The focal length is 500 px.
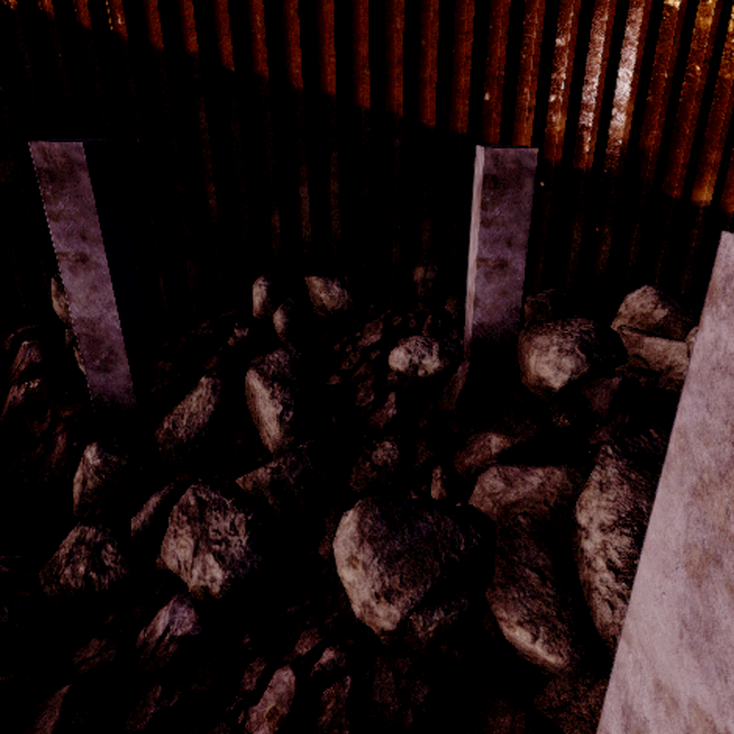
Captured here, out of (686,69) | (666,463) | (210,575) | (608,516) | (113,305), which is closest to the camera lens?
(666,463)

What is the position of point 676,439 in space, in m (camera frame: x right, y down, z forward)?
(1.00, 0.23, 1.58)

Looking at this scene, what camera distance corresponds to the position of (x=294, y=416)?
5990 mm

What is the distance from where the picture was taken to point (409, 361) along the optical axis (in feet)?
20.7

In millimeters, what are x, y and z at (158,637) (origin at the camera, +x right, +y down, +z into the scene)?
(-1782, 2300, 4717)

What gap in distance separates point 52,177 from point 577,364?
6.16 m

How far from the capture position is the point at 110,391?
6.95 metres

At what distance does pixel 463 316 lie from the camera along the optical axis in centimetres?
747

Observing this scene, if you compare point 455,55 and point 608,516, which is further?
point 455,55

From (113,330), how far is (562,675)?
19.7ft

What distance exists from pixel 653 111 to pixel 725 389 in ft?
25.3

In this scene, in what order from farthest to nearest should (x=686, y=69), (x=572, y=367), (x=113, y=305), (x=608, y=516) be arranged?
(x=686, y=69), (x=113, y=305), (x=572, y=367), (x=608, y=516)

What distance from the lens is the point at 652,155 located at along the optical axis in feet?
23.7

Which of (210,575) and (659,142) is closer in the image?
(210,575)

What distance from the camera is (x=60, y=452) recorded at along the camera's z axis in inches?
272

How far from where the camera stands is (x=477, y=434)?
580cm

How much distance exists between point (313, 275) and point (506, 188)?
11.4 feet

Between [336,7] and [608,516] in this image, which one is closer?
[608,516]

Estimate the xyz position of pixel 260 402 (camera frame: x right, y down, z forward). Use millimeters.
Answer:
(-1294, 391, 6298)

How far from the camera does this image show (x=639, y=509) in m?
3.66

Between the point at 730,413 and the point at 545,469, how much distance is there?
370 cm

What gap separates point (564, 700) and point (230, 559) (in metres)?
2.87

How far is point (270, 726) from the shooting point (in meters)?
4.09
